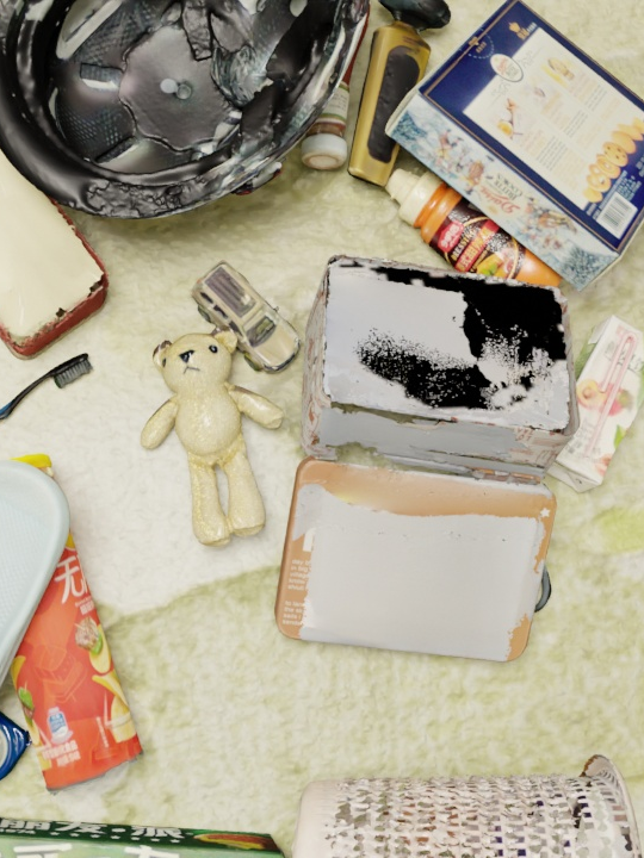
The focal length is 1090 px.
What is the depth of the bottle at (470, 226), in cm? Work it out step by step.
Opposite edges: (396, 169), (537, 284)
Actual span ≈ 13.6 cm
Apparent span = √((537 − 396)² + (284 − 169)²) = 182 px
Distance = focal length × actual span ÷ apparent span = 1090 × 13.6 ÷ 182 = 81.5 cm
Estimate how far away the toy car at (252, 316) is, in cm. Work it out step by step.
Opposite edges: (203, 275), (290, 363)
Actual span ≈ 9.0 cm
Apparent span = √((290 − 203)² + (363 − 275)²) = 124 px
Distance = focal length × actual span ÷ apparent span = 1090 × 9.0 ÷ 124 = 79.1 cm
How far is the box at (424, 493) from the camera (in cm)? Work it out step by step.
Opposite edges: (455, 272), (411, 653)
Actual span ≈ 26.4 cm
Apparent span = √((455 − 411)² + (653 − 272)²) = 384 px
Distance = focal length × actual span ÷ apparent span = 1090 × 26.4 ÷ 384 = 74.9 cm
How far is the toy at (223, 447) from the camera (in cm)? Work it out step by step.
Opposite edges: (156, 347), (263, 527)
Actual span ≈ 14.7 cm
Apparent span = √((263 − 156)² + (527 − 347)²) = 209 px
Distance = focal length × actual span ÷ apparent span = 1090 × 14.7 ÷ 209 = 76.7 cm
